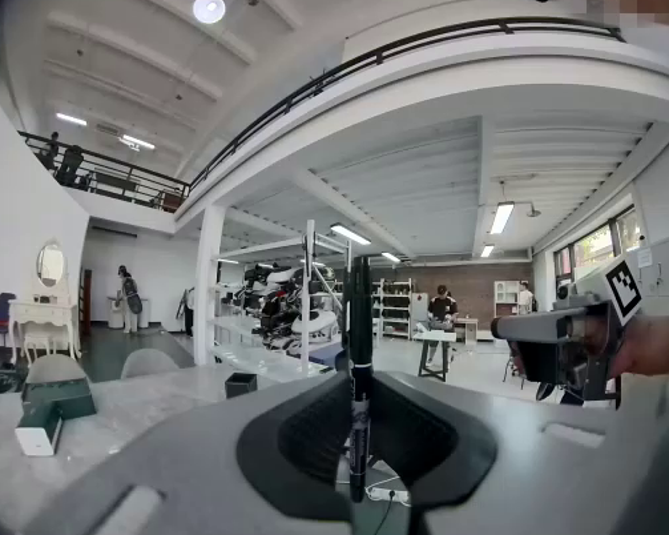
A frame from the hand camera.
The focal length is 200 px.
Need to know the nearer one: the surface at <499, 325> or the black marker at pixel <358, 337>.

It looks like the black marker at pixel <358, 337> is nearer.

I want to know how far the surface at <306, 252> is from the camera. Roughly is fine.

The camera is 156 centimetres from the surface at <306, 252>.

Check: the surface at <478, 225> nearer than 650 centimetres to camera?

Yes

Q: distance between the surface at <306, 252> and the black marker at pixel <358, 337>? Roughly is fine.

They're about 149 centimetres apart.

